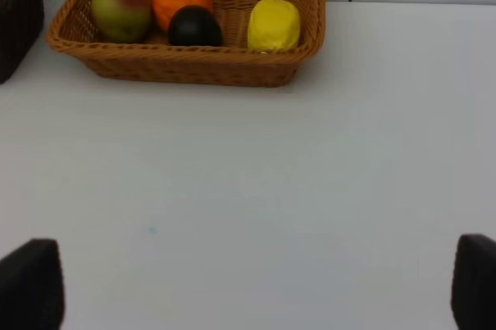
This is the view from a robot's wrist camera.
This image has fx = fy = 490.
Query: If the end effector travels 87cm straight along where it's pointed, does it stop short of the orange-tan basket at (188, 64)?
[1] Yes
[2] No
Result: 2
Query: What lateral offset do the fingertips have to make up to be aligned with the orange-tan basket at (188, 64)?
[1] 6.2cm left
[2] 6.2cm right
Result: 1
